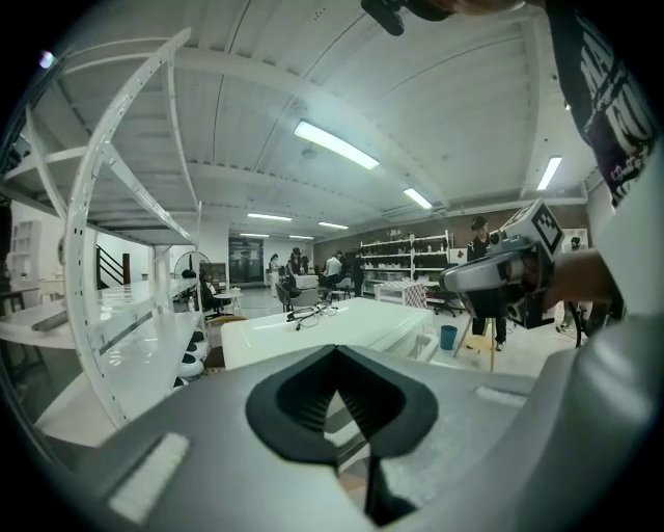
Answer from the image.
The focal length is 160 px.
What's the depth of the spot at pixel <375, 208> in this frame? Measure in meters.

4.38 meters.

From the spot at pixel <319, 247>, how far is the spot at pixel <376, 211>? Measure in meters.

2.29 meters.

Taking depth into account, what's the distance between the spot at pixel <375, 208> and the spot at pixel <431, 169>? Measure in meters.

2.12 meters.

